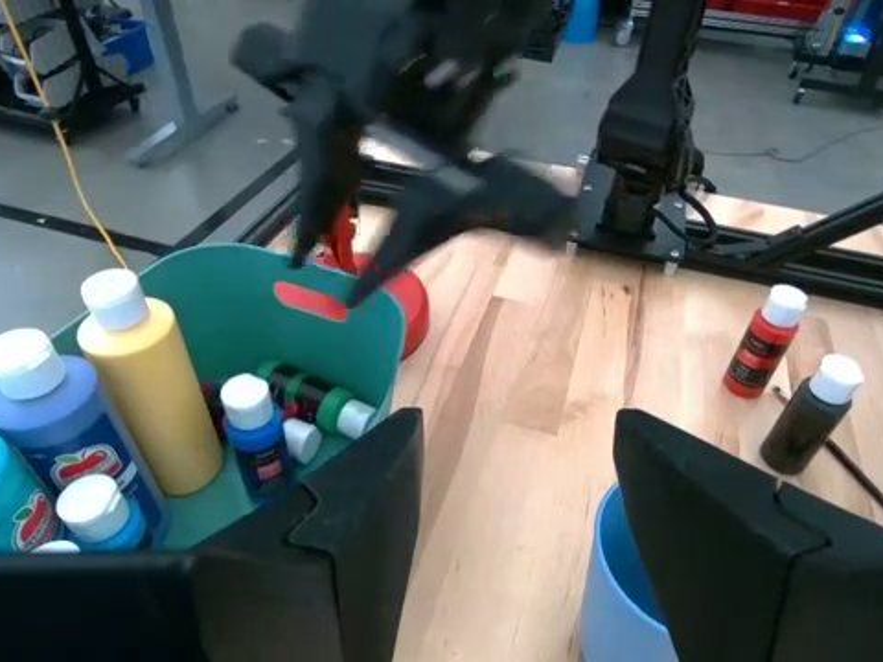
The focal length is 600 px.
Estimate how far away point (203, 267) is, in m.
0.422
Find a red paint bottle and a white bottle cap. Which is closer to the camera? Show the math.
Red paint bottle: pixel (771, 330), depth ≈ 45.8 cm
White bottle cap: pixel (109, 291), depth ≈ 31.3 cm
Comparison: 31.3 < 45.8
Answer: white bottle cap
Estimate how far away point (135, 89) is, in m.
2.778
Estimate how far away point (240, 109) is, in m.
2.883
